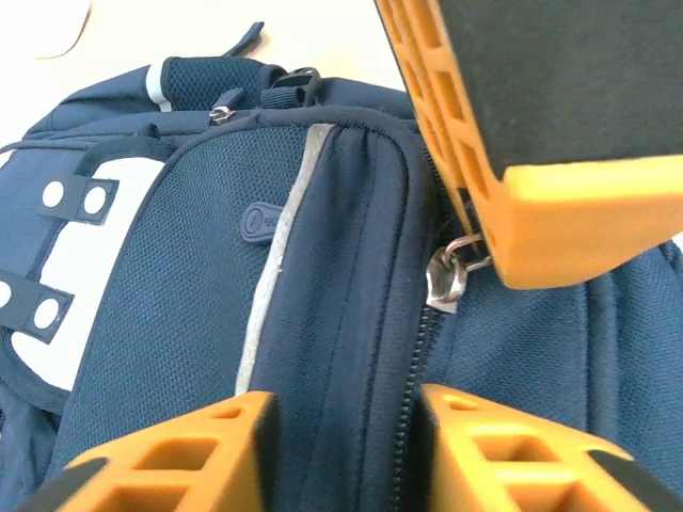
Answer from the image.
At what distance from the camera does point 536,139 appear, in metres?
Approximately 0.047 metres.

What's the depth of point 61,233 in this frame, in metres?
Its depth is about 0.206 metres.

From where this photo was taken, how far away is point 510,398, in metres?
It's 0.101 metres away.

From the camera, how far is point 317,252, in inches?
That's 4.4 inches.

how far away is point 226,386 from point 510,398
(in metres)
Around 0.081 metres.

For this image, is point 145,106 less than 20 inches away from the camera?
Yep.

